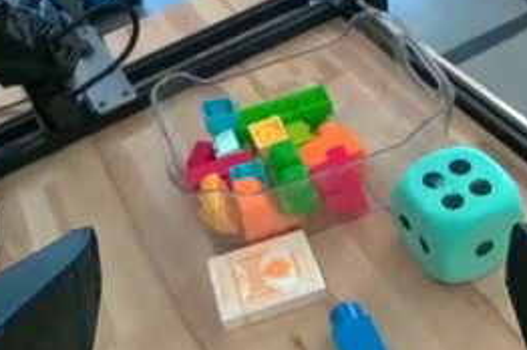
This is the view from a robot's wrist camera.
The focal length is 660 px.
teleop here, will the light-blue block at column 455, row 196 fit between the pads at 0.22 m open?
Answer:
yes
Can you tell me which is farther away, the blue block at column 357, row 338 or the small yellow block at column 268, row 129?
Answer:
the small yellow block
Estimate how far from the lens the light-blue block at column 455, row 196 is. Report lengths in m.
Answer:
approximately 0.512 m
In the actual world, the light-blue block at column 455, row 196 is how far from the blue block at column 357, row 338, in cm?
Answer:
approximately 13.4 cm
